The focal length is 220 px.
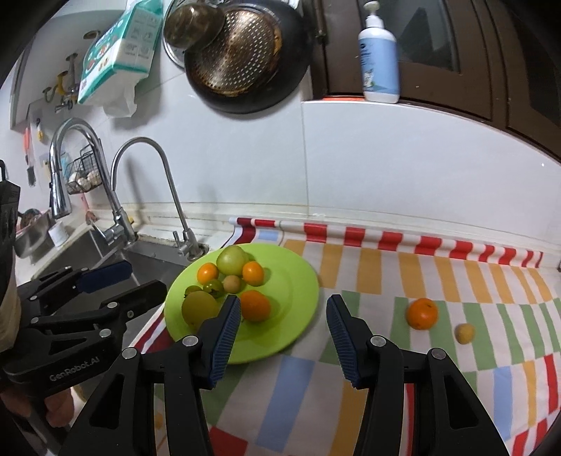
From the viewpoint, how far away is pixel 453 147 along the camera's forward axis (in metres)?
0.238

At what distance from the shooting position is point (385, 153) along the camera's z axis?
291 millimetres

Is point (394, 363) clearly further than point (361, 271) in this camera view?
No

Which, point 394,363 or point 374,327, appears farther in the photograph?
point 374,327

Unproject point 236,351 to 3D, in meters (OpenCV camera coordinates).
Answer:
(-0.052, 0.123, 0.215)

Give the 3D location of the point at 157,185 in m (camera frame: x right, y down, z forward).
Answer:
(-0.333, -0.147, 0.488)

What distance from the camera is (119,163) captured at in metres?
0.490

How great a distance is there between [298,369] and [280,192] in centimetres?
29.7

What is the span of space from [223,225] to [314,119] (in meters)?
0.288

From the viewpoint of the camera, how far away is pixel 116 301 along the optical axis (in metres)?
0.099

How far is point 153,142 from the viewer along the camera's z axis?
0.905 ft

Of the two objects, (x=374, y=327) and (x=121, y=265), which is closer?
(x=121, y=265)

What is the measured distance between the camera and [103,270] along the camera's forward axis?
5.44 inches

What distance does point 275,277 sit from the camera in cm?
32.2

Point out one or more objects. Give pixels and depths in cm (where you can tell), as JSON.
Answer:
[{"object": "small yellowish fruit", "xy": [465, 333]}, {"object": "striped cloth", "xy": [321, 383], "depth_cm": 18.7}, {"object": "green plate", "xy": [295, 277], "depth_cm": 30.8}]

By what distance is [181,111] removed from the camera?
34.8 cm

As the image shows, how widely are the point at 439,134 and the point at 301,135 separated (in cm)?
22.6

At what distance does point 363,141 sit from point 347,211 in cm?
12.8
